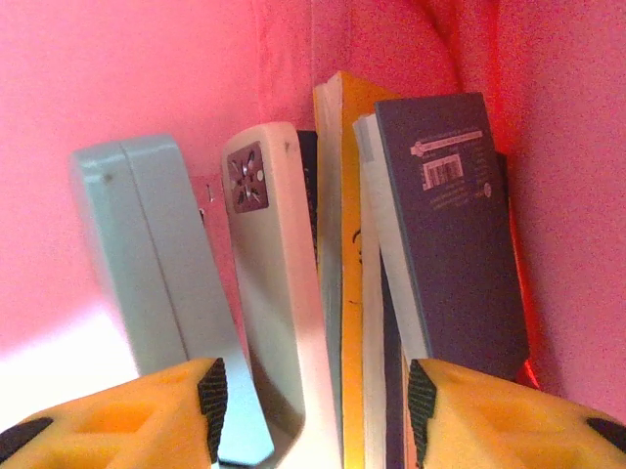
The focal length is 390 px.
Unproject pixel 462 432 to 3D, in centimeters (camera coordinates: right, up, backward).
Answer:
(2.5, -3.2, -6.4)

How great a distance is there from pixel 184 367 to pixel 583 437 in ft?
0.24

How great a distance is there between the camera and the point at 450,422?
0.07 m

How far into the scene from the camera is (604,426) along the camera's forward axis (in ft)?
0.20

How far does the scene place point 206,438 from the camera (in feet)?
0.26

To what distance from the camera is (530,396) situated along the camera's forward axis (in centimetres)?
7.1

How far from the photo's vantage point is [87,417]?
6.5cm

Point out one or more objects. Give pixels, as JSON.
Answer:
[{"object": "pale green case", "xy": [147, 254]}, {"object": "white case", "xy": [269, 283]}]

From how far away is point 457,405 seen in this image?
6.8 cm

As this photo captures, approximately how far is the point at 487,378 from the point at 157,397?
0.212 feet

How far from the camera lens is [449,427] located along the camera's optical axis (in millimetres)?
69

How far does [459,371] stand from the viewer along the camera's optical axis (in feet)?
0.27

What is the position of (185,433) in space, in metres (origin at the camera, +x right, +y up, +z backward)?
(-0.022, -0.034, -0.067)
